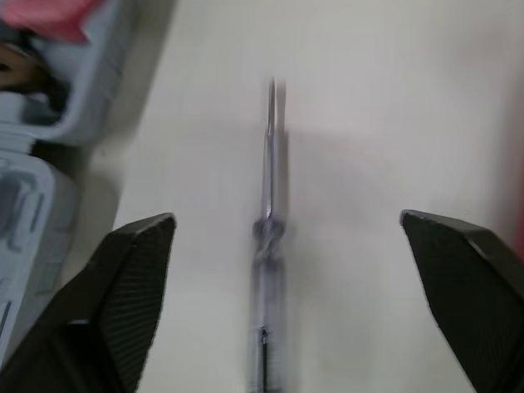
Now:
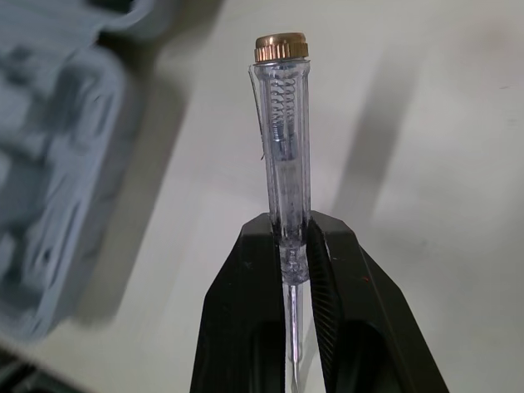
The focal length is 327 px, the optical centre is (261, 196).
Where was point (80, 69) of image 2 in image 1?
[16, 176]
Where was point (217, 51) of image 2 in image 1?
[140, 146]
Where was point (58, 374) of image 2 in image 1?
out of view
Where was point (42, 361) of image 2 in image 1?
out of view
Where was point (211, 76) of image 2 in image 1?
[136, 166]
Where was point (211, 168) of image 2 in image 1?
hidden
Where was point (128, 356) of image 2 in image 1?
out of view
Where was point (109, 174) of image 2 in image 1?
[44, 268]
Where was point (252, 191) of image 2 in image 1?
[183, 262]
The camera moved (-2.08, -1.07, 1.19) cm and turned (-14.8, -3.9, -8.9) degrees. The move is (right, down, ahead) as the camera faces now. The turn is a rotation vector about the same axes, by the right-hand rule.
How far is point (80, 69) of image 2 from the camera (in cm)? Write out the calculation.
In image 1: (16, 176)
Lens distortion: small
Without the rotation = (16, 176) rotated by (14.8, 3.9, 8.9) degrees = (47, 54)
Disparity in x = 47 - 80 = -33 px
Pixels from centre = 47 - 261 = -214 px
Depth = (focal length * move right - pixels from centre * move ahead) / disparity = (327 * (-2.08) - (-214) * 1.19) / (-33) = (-680.16 - (-254.66)) / (-33) = -425.5 / (-33) = 12.9 cm
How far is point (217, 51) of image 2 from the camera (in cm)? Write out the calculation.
In image 1: (140, 146)
Lens distortion: small
Without the rotation = (140, 146) rotated by (14.8, 3.9, 8.9) degrees = (172, 38)
Disparity in x = 172 - 217 = -45 px
Pixels from centre = 172 - 261 = -89 px
Depth = (focal length * move right - pixels from centre * move ahead) / disparity = (327 * (-2.08) - (-89) * 1.19) / (-45) = (-680.16 - (-105.91)) / (-45) = -574.25 / (-45) = 12.8 cm
